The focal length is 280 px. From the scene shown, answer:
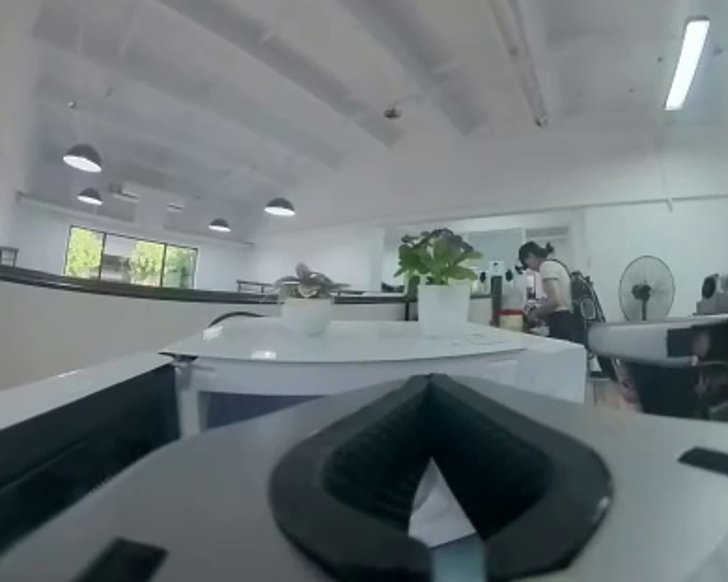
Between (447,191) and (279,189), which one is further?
(279,189)

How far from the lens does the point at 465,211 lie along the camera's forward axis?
3.663 metres

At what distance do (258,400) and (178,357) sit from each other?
73 mm

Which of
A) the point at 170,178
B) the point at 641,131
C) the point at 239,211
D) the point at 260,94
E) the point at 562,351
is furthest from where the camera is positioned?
the point at 239,211

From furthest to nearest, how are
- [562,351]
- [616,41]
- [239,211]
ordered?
[239,211] > [616,41] > [562,351]

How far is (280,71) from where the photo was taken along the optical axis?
275.2 cm

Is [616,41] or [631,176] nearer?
[616,41]

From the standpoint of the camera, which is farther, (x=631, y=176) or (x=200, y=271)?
(x=200, y=271)

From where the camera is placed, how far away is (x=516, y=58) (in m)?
1.866

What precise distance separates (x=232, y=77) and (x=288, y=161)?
2004 millimetres

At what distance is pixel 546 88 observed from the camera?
7.223 ft

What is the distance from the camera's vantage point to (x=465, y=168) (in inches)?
141.83

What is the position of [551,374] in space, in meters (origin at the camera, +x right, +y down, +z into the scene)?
(0.197, 0.100, 0.266)

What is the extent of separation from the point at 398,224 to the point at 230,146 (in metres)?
3.271

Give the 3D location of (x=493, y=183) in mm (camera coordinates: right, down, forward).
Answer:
(1772, -1453, 3384)

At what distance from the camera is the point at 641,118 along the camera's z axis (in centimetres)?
201.1

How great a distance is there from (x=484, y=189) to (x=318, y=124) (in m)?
2.755

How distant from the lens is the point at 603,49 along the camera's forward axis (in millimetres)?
1443

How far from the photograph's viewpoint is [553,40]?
5.185ft

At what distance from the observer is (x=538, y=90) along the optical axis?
87.36 inches

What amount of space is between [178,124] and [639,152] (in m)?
6.689

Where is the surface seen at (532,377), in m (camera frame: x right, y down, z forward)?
(0.178, 0.103, 0.274)

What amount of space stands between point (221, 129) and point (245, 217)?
2.432m
